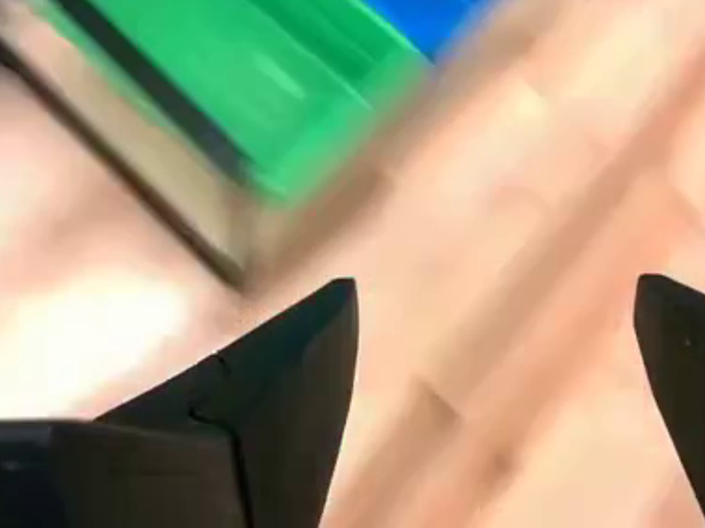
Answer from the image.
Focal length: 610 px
the green basket at pixel 283,56 left/right of gripper: Left
fingertip approach distance the green basket at pixel 283,56: 26.8 centimetres
gripper-frame up/down to the green basket at pixel 283,56: 1.3 centimetres up
